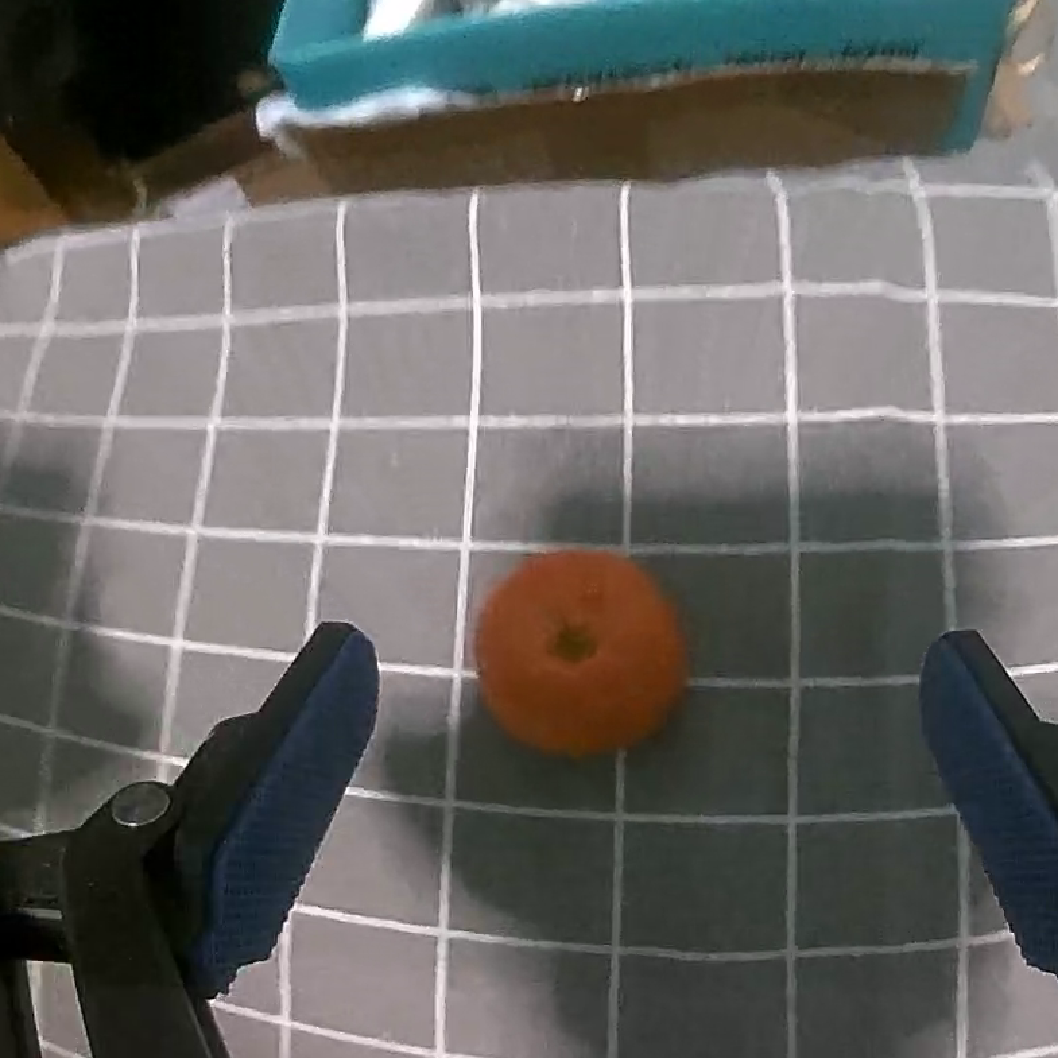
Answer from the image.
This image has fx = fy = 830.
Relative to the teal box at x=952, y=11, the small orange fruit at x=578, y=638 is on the left in the image.
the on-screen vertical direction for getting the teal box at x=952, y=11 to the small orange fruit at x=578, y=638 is down
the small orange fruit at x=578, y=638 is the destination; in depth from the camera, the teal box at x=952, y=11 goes closer
